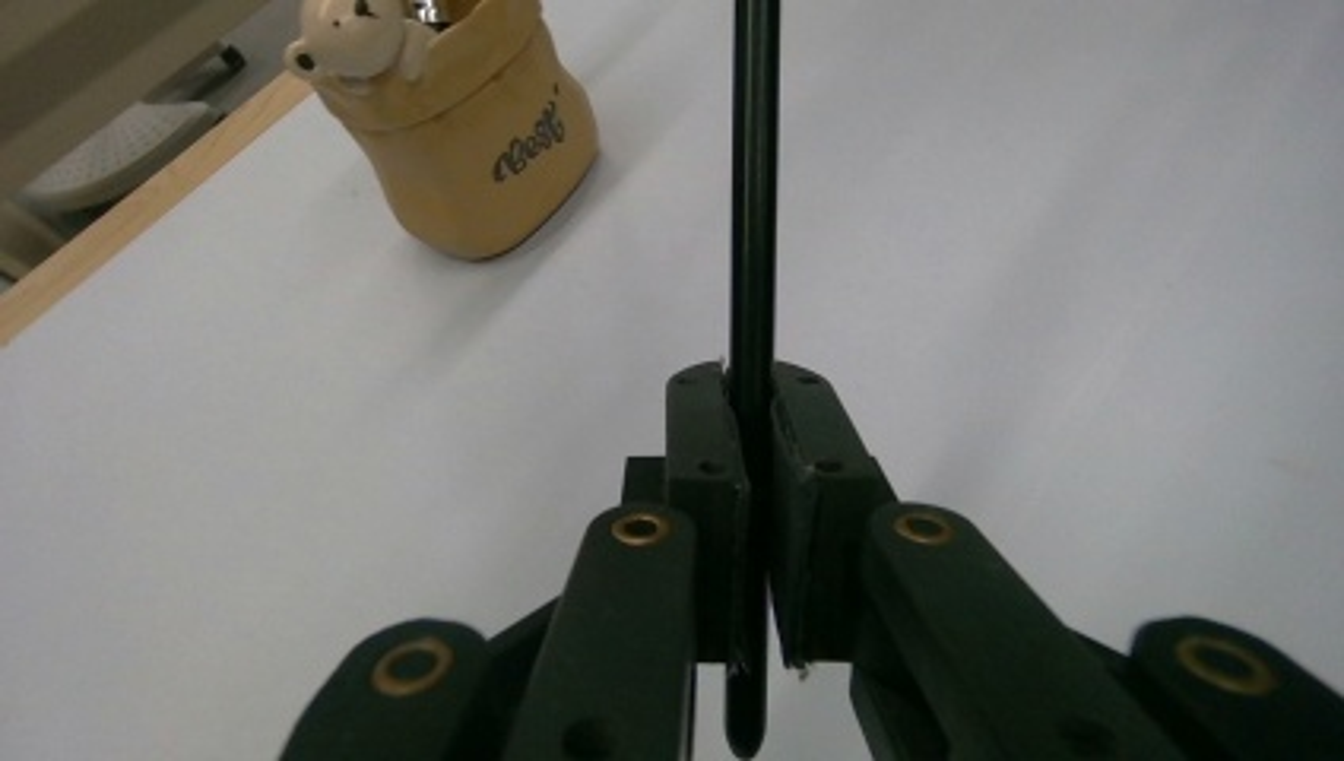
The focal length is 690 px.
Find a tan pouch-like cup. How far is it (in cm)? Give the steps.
Location: (473, 131)
Edge pixels: (380, 178), (571, 79)
Apparent size = √((571 - 380)² + (178 - 79)²) = 215 px
Actual size ≈ 7.5 cm
Depth = focal length × actual size / apparent size = 690 × 7.5 / 215 = 24.1 cm
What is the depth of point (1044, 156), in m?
0.216
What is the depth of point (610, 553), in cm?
6.7
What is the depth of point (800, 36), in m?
0.280
